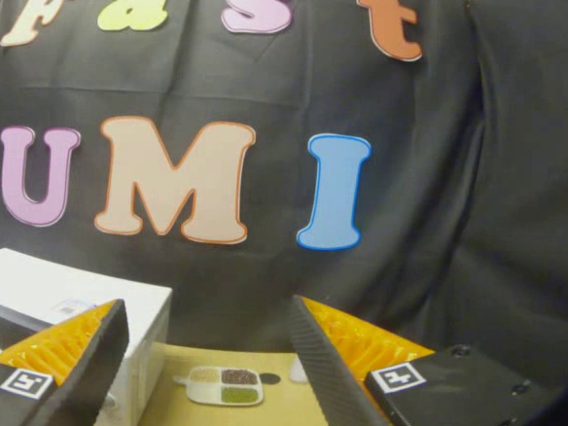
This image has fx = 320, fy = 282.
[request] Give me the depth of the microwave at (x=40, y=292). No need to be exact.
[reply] 38 centimeters
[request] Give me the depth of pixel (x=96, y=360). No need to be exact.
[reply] 9 centimeters
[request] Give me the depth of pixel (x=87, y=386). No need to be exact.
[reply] 8 centimeters
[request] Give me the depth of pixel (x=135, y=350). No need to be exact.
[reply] 33 centimeters
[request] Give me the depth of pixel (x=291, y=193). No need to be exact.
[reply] 70 centimeters
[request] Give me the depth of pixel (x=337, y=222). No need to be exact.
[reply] 72 centimeters
